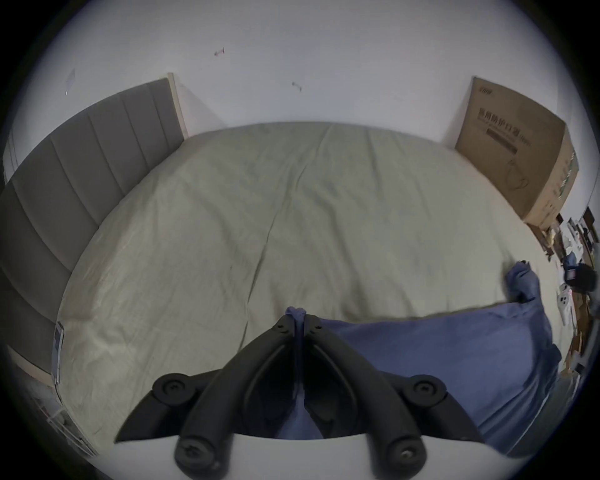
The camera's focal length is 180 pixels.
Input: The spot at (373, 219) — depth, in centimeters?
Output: 26.8 cm
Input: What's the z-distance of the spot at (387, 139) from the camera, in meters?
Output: 0.556 m
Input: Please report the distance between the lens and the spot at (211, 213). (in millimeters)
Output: 283 mm
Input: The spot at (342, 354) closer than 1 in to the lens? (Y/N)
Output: N
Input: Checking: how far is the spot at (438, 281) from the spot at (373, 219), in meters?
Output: 0.138 m
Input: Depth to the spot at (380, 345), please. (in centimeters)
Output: 14.8 cm
